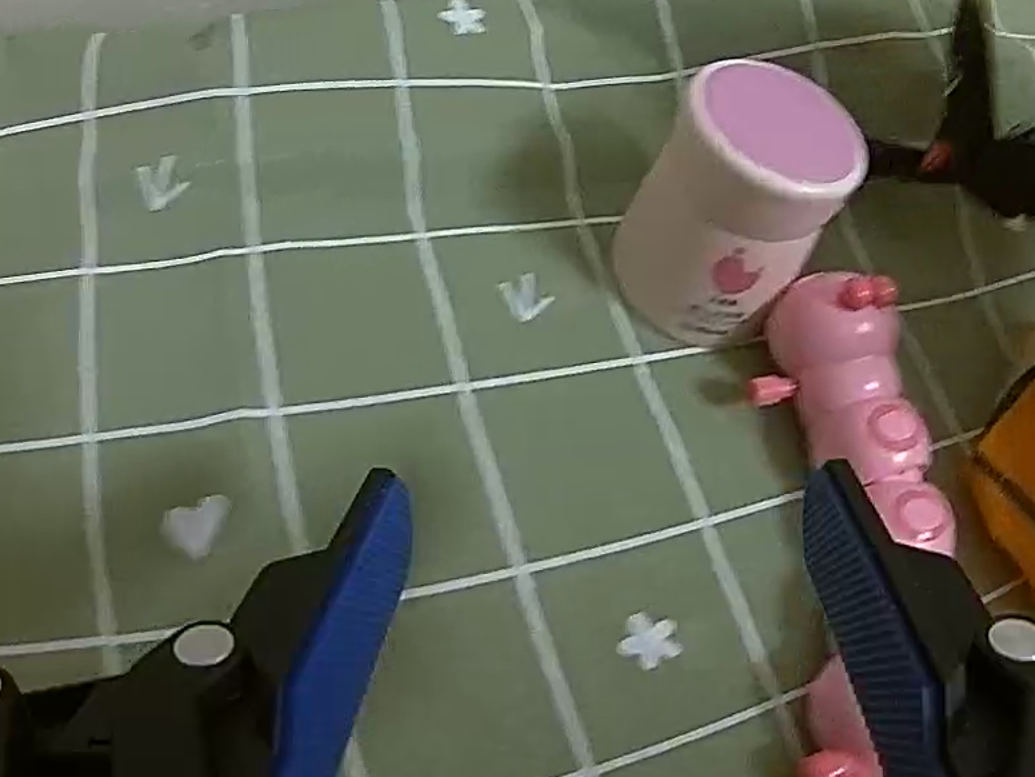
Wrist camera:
Q: To drag a selection box from the center of the pink-lidded bottle at pixel (736,208) to the center of the pink toy in top-origin pixel coordinates, would the y displacement be negative or positive?
A: positive
Q: If the hand sits mid-frame, which side of it, right or left, has less room to spare because of the pink toy?
A: right
Q: If this photo were flipped upside down, would the pink toy appear below the pink-lidded bottle at pixel (736,208)?
A: no
